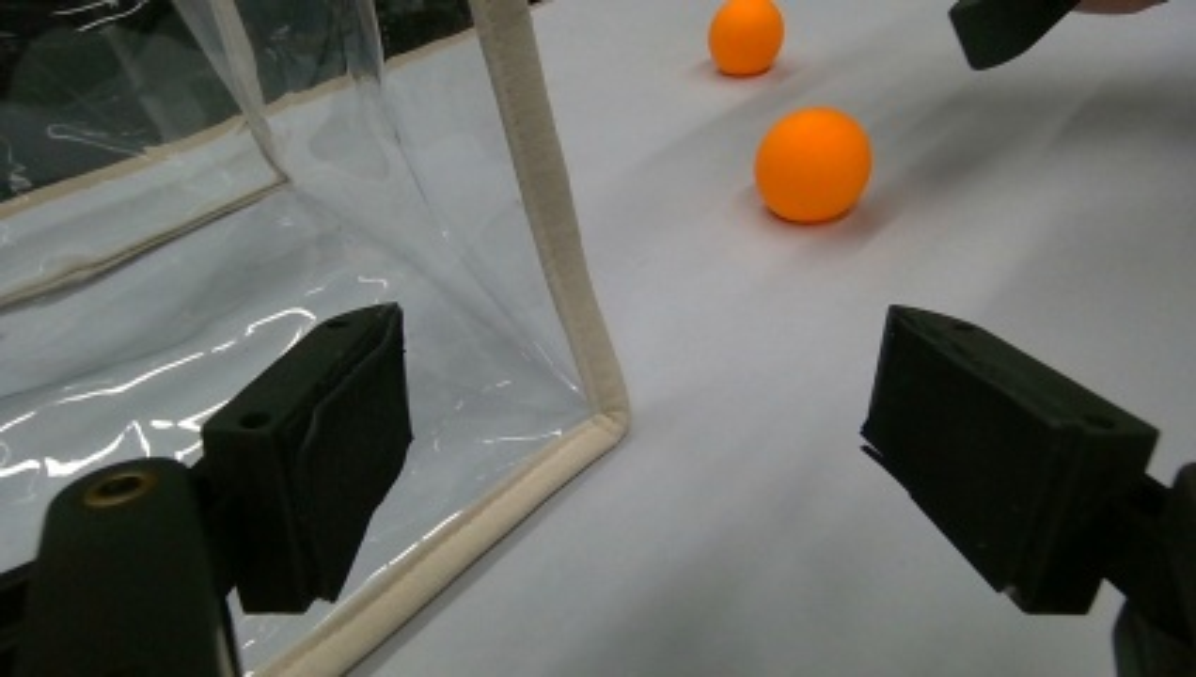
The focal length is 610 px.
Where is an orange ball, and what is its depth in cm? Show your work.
Position in the image: (816, 150)
Opposite edges: (757, 165), (870, 165)
Span in pixels = 870 - 757 = 113 px
Physical span ≈ 3.8 cm
Distance = focal length × physical span / span in pixels = 610 × 3.8 / 113 = 20.5 cm
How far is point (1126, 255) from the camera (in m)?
0.196
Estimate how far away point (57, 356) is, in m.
0.219
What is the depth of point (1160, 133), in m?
0.251
